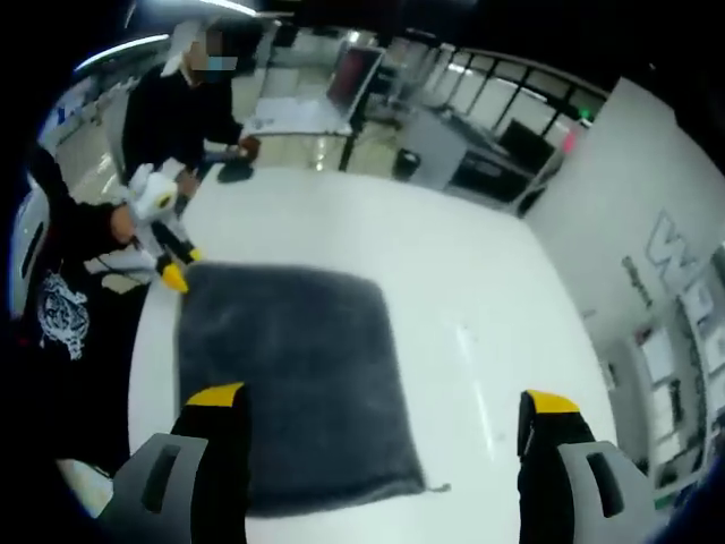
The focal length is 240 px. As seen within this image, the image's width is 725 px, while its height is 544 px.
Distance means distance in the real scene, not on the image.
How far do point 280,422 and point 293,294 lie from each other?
192 millimetres

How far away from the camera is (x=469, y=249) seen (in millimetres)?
605

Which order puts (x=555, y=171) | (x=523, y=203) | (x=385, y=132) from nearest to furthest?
(x=555, y=171) → (x=523, y=203) → (x=385, y=132)

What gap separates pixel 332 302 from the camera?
37.2cm

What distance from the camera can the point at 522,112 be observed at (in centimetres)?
263.0

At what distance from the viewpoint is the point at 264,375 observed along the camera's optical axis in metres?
0.27

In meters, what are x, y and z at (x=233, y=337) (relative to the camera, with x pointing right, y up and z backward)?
(-0.198, -0.075, -0.284)

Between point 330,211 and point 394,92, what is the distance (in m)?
4.40

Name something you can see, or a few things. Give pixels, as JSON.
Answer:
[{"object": "person", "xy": [182, 107]}]

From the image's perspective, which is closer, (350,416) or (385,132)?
(350,416)

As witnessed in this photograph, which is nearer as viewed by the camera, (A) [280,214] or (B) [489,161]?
(A) [280,214]

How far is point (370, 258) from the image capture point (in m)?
0.46

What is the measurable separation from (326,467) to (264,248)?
1.188 ft

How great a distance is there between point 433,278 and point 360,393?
0.28m

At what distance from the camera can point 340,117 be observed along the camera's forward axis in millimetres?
519

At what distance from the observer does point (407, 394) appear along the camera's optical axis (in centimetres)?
32.8

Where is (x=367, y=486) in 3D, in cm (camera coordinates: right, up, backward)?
(-1.2, -25.7, -22.3)

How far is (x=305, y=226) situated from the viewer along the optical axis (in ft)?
1.51
